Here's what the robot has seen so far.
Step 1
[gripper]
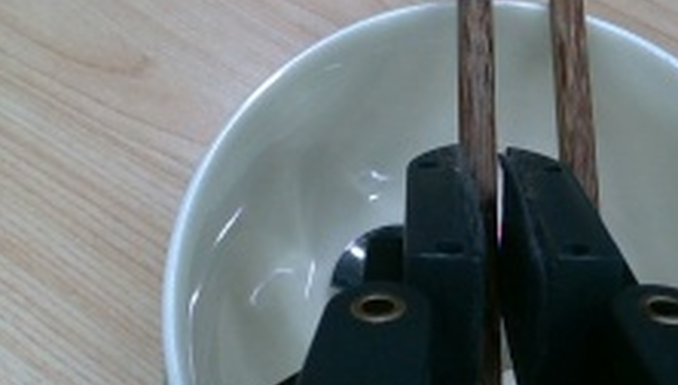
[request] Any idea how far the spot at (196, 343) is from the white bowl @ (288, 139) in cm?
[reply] 4.7
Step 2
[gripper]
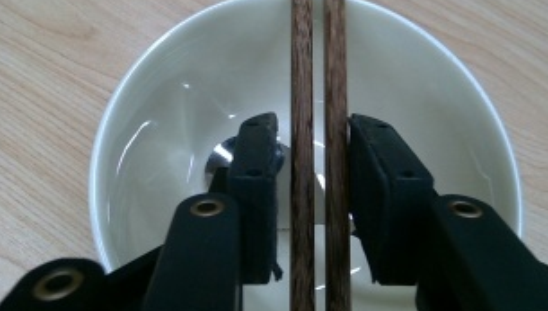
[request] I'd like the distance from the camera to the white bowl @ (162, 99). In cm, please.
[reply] 12.8
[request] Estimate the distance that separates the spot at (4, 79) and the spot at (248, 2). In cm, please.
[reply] 13.1
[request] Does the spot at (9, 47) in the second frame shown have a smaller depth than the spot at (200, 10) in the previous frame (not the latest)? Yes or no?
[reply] yes
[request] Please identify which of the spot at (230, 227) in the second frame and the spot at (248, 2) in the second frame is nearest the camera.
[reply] spot at (230, 227) in the second frame
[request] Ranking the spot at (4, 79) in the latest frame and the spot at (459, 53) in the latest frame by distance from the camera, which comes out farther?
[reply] spot at (459, 53) in the latest frame
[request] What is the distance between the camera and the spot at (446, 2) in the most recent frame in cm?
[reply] 22.4
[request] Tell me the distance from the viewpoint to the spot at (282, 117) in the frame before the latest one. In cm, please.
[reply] 13.9
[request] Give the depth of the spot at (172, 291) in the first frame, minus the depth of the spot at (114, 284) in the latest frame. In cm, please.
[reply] 4.8
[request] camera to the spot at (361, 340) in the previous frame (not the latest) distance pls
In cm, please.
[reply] 6.8
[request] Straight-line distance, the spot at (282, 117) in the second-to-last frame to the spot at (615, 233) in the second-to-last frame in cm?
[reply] 8.8
